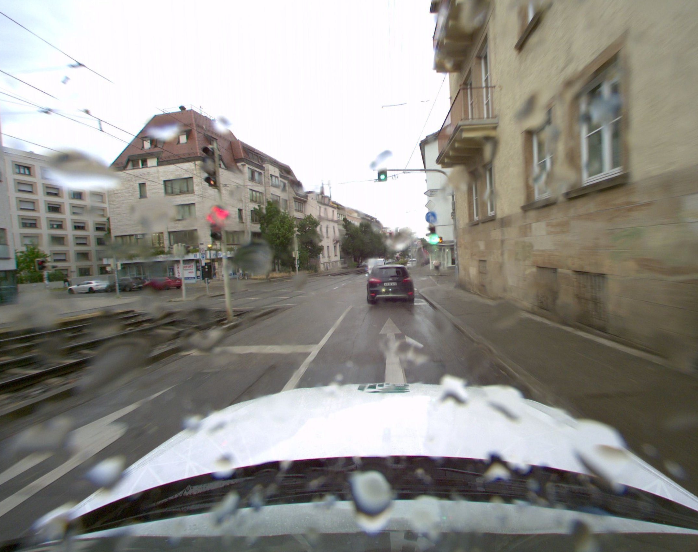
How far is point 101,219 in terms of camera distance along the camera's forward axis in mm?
65413

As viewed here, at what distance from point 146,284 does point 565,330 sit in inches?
1570

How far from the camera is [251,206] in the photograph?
4810 centimetres

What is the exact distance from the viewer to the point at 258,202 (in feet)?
164

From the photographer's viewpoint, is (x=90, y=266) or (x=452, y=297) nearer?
(x=452, y=297)

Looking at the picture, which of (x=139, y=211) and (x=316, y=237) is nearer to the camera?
(x=139, y=211)

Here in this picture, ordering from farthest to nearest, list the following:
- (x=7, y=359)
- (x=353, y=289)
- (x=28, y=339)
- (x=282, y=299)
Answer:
(x=353, y=289) > (x=282, y=299) > (x=28, y=339) > (x=7, y=359)

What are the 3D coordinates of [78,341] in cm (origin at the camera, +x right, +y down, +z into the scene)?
(-694, 167, 899)

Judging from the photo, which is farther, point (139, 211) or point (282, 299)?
point (139, 211)

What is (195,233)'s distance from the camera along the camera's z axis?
40.8 metres

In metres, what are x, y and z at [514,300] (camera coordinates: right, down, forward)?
(4.57, 0.66, 8.23)

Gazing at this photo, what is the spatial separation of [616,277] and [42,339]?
46.6 ft

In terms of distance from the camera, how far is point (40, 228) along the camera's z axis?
5659 centimetres

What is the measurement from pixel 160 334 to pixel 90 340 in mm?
1523

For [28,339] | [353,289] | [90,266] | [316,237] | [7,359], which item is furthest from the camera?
[90,266]

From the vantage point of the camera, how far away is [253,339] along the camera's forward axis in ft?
22.9

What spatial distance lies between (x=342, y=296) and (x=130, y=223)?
129ft

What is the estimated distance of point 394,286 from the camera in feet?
35.8

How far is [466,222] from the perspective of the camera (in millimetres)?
12714

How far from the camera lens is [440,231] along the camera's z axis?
3084cm

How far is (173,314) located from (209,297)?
6243 mm

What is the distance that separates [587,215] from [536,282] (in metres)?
2.38

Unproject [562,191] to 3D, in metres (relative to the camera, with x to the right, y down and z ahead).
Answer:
(4.13, -1.61, 5.61)
